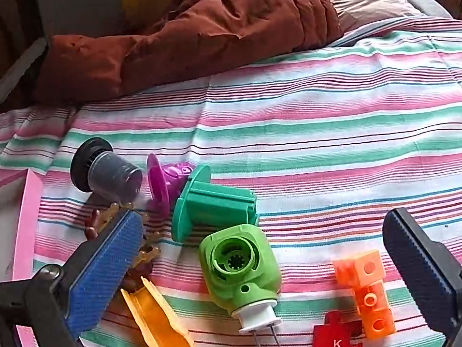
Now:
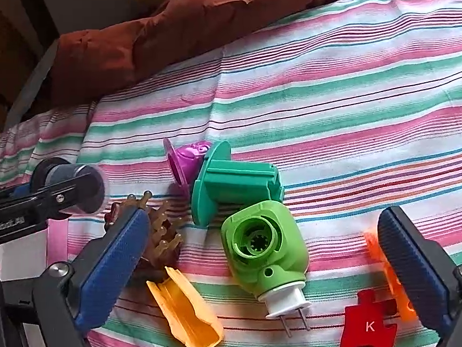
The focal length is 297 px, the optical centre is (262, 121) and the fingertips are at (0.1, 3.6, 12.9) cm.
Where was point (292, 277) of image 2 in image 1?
[266, 295]
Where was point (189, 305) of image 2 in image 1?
[162, 316]
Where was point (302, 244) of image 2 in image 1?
[276, 266]
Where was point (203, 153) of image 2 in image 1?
[186, 174]
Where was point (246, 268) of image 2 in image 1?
[223, 284]
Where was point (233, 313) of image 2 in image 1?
[203, 328]
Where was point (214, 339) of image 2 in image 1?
out of view
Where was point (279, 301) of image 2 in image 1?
[252, 317]
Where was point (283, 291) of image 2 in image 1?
[257, 307]
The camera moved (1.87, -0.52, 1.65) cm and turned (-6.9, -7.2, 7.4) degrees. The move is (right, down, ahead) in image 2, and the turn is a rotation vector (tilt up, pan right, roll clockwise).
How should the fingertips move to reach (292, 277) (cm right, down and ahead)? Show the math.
Match in image 1: (266, 295)
Lens distortion: too large to triangulate
Depth: about 15.5 cm
Right of the camera: about 1.7 cm
Down from the camera: about 9.0 cm
Offset = (right, down, depth) - fingertips = (1.7, 9.0, 15.5) - (0.1, 3.6, 12.9) = (1.6, 5.4, 2.6) cm
Between the fingers? no
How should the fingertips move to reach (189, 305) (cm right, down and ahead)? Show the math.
Match in image 1: (162, 316)
Lens distortion: too large to triangulate
Depth: about 17.4 cm
Right of the camera: about -5.1 cm
Down from the camera: about 12.8 cm
Offset = (right, down, depth) - fingertips = (-5.1, 12.8, 17.4) - (0.1, 3.6, 12.9) = (-5.2, 9.2, 4.5) cm
Between the fingers? no
